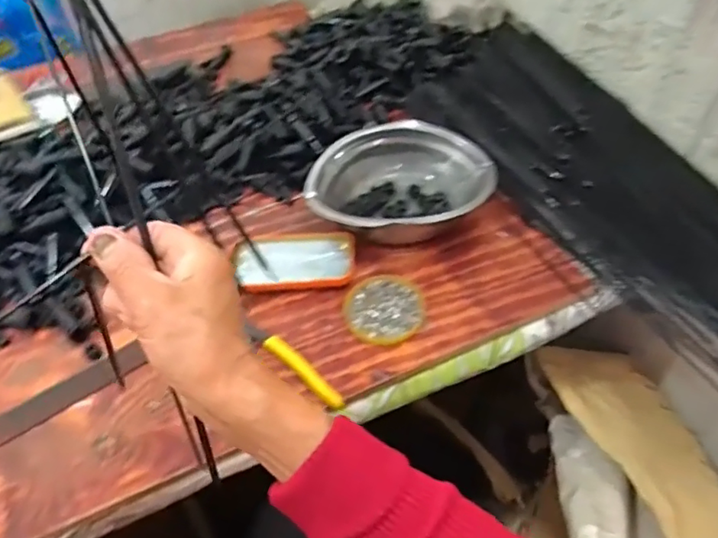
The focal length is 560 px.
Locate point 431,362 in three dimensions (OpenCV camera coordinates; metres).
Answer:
(0.075, 0.095, 0.571)

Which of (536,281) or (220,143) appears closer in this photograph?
(536,281)

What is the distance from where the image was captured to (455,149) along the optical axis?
0.70m

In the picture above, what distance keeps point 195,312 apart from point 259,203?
472mm

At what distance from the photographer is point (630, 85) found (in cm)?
77.4

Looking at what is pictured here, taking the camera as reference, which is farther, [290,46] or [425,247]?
[290,46]

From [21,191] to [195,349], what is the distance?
0.58 m

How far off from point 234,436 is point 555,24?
797 mm

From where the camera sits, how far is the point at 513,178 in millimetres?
732

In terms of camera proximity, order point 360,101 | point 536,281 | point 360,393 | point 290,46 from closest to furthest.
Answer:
point 360,393 < point 536,281 < point 360,101 < point 290,46

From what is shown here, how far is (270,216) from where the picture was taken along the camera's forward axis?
730mm

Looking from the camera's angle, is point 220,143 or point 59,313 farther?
point 220,143

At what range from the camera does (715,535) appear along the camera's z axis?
2.061ft

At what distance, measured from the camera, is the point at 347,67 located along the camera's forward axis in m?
0.93

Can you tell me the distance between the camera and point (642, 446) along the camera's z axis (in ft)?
2.27

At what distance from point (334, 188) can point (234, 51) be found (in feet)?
1.67

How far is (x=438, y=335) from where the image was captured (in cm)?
58.5

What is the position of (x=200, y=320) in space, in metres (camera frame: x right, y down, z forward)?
(-0.084, 0.027, 0.294)

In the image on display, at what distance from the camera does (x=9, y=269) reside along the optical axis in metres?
0.65

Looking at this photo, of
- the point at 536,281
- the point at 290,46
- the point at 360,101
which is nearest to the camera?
the point at 536,281

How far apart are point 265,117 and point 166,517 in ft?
2.73

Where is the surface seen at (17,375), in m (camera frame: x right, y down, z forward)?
(-0.361, 0.112, 0.585)

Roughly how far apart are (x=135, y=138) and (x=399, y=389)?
50.2cm
